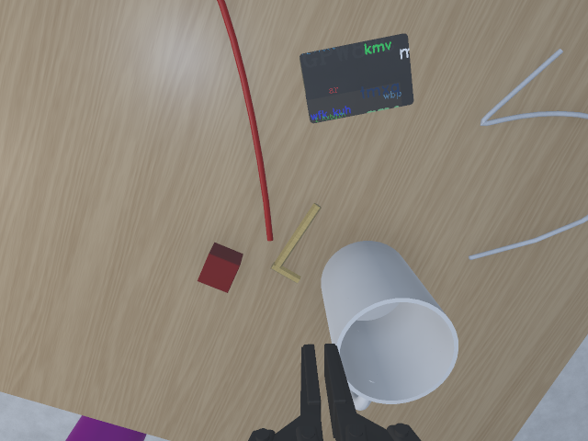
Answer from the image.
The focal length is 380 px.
In this image, the depth of the card at pixel (357, 78) is roughly 30.8 cm.
The actual distance between the hex key at pixel (293, 243) and the card at pixel (357, 78) is close to 14.7 cm.
Ranking point (244, 103) and point (480, 333) by depth, the farther comes out as point (480, 333).
distance from the mug at pixel (388, 334) to point (44, 38) is roughly 36.8 cm
